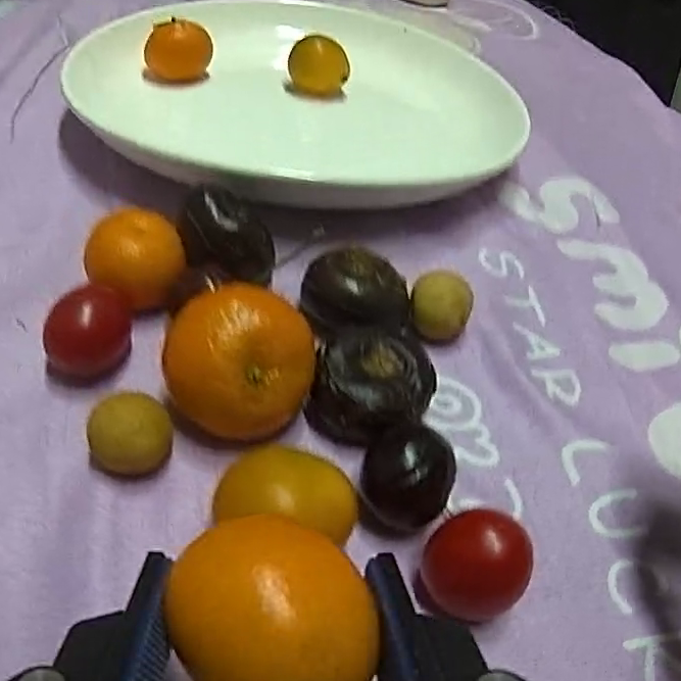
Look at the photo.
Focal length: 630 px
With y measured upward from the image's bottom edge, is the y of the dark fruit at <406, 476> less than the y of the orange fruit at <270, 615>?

No.

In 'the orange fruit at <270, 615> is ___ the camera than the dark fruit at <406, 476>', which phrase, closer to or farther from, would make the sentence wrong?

Farther from.

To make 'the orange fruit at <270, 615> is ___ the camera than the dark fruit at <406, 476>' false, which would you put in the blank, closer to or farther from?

Farther from.

